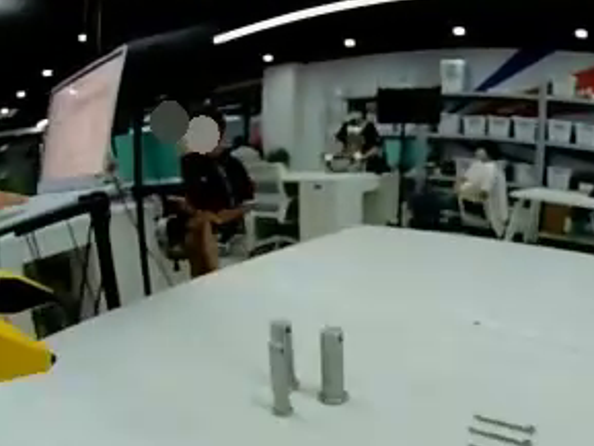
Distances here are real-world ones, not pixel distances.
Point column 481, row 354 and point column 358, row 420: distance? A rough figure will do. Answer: approx 148 mm
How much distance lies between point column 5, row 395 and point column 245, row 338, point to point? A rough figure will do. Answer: About 259 mm, straight-line.
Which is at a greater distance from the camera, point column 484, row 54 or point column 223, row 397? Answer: Point column 484, row 54 is deeper.
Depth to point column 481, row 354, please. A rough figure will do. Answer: Somewhere near 354 mm.
